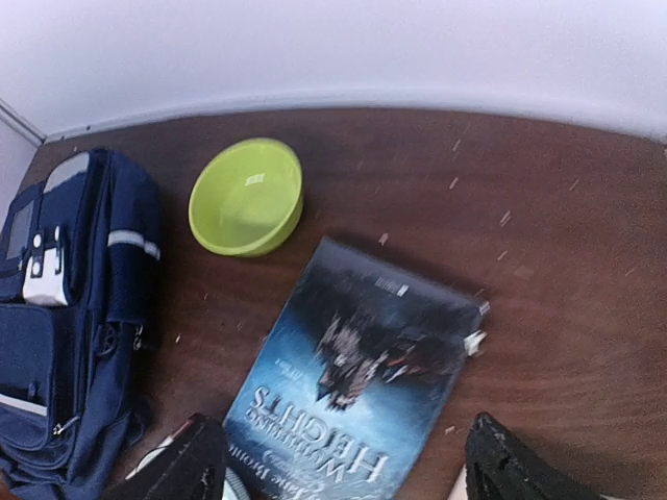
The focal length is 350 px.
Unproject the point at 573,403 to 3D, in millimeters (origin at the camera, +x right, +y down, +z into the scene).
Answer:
(195, 129, 229)

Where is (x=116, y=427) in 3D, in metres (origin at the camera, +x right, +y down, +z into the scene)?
(-0.215, 0.174, 0.264)

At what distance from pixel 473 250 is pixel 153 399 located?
34.6 cm

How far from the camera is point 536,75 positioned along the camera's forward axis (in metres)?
0.310

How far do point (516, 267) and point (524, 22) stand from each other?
0.234 metres

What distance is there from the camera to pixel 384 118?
0.377 metres

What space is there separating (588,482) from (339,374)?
240 millimetres

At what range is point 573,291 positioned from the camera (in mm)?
263

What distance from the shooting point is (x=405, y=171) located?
0.344 m

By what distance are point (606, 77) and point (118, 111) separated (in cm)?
69.5

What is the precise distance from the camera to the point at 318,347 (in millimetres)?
276

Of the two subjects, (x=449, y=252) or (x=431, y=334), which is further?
(x=449, y=252)

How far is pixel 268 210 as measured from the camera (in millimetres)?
351

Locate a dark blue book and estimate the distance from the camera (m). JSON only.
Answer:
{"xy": [365, 376], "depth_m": 0.260}

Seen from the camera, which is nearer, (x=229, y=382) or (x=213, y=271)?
(x=229, y=382)

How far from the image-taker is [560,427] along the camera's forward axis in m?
0.224

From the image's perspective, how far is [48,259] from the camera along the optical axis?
30.7 cm
